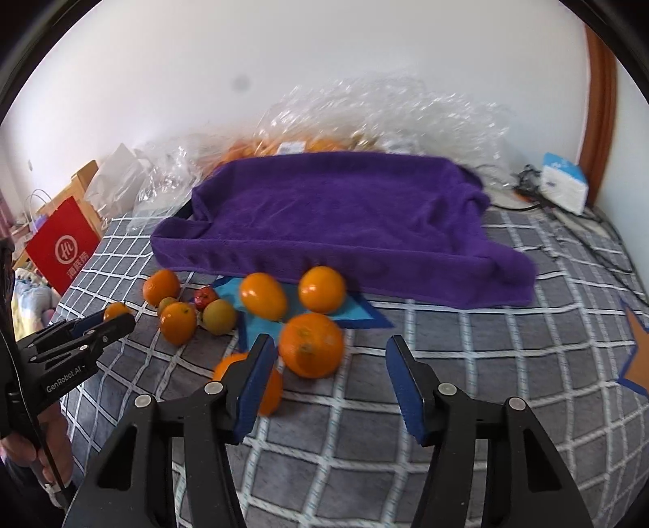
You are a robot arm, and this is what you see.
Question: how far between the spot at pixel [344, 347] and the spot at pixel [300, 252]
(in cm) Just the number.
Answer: 7.7

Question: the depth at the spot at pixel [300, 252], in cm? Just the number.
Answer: 18.4

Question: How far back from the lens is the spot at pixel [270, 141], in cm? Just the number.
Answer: 39.7

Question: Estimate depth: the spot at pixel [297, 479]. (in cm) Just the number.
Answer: 10.4

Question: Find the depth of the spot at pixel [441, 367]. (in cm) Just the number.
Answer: 14.3

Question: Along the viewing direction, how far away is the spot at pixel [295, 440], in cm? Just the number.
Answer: 12.2

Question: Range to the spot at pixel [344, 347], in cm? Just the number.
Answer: 15.0

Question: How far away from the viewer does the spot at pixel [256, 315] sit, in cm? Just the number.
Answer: 18.0

